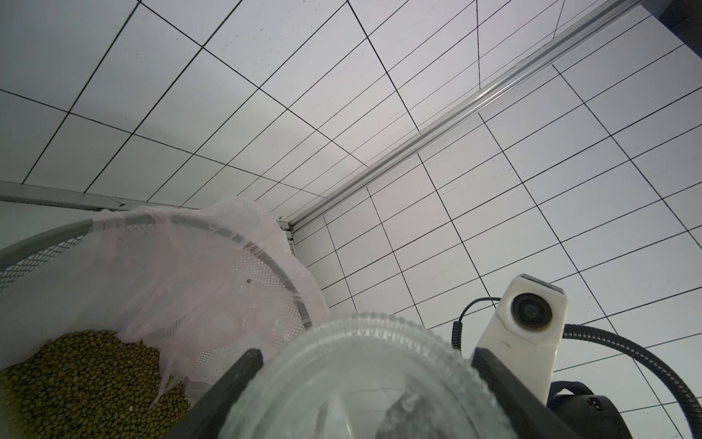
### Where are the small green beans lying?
In the cloth-lined mesh basket

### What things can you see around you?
I can see a mesh basket lined with thin pale cloth, small green beans, a clear ridged container, a white camera-like device, a dark flexible arm and white tiled walls.

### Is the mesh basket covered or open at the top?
Open at the top

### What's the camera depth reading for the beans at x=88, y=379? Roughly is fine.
0.26 m

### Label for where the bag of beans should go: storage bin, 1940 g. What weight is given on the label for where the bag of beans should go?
The label gives a weight of 1940 g.

